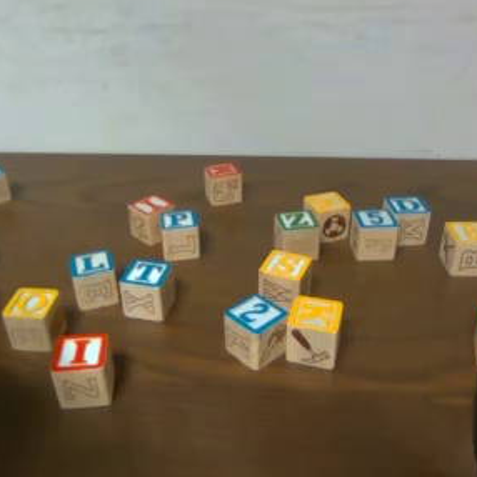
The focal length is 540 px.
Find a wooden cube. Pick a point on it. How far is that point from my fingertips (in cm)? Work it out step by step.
Where the fingertips would meet: pixel (199, 443), depth ≈ 9.5 cm
Wooden cube: pixel (80, 371), depth ≈ 29.9 cm
Forward = object depth - fingertip depth = 29.9 - 9.5 = 20.4 cm
Right of the fingertips ≈ -6.6 cm
Down from the fingertips ≈ 3.5 cm
Straight-line distance = √(forward² + right² + down²) = √(20.4² + (-6.6)² + 3.5²) = 21.7 cm
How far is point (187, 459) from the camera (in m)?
0.282
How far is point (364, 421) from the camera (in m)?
0.297
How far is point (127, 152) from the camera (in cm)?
64.0
